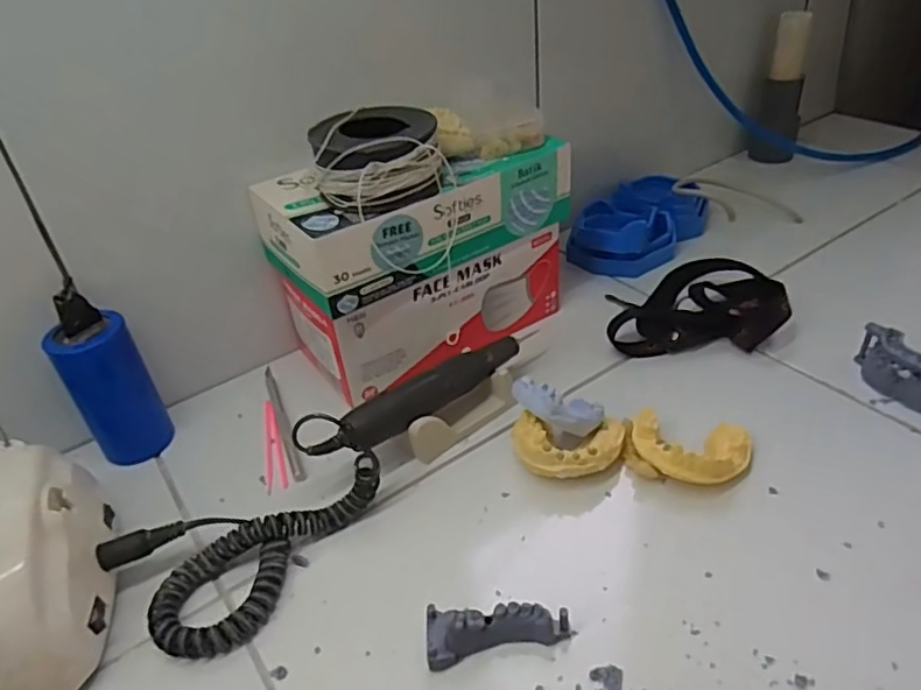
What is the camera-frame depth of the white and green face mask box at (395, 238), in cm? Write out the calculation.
Edges: (264, 252), (569, 210)
Physical span across the line of sight ≈ 22.8 cm
Apparent span = √((569 − 264)² + (252 − 210)²) = 308 px
Focal length ≈ 670 px
Distance = focal length × physical span ÷ apparent span = 670 × 22.8 ÷ 308 = 49.6 cm
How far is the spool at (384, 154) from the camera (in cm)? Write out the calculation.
Edges: (314, 161), (445, 161)
Physical span across the line of sight ≈ 8.5 cm
Apparent span = 445 − 314 = 131 px
Distance = focal length × physical span ÷ apparent span = 670 × 8.5 ÷ 131 = 43.5 cm
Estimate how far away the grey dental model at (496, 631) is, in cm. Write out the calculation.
Edges: (425, 638), (573, 633)
Physical span across the line of sight ≈ 7.4 cm
Apparent span = √((573 − 425)² + (638 − 633)²) = 148 px
Distance = focal length × physical span ÷ apparent span = 670 × 7.4 ÷ 148 = 33.5 cm
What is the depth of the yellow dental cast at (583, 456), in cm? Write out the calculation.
Edges: (510, 440), (622, 451)
Physical span across the line of sight ≈ 7.1 cm
Apparent span = √((622 − 510)² + (451 − 440)²) = 113 px
Distance = focal length × physical span ÷ apparent span = 670 × 7.1 ÷ 113 = 42.1 cm
